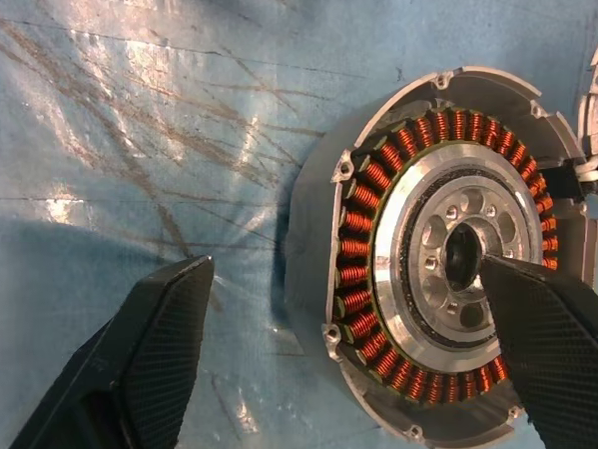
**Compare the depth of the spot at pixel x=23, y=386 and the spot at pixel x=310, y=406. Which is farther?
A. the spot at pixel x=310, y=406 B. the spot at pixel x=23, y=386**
A

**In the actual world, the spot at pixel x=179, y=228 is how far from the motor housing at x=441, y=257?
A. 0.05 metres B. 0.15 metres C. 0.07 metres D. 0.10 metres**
C

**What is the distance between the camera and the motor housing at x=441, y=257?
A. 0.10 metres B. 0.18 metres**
A

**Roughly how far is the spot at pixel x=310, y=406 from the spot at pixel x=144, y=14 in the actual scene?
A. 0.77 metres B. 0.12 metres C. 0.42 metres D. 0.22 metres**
B

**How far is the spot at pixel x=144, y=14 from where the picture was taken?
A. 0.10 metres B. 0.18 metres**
A

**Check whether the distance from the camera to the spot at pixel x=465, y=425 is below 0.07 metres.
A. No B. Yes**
A

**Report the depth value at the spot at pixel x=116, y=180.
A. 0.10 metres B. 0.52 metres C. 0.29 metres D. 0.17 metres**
A

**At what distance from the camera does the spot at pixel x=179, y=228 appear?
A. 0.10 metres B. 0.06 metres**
A

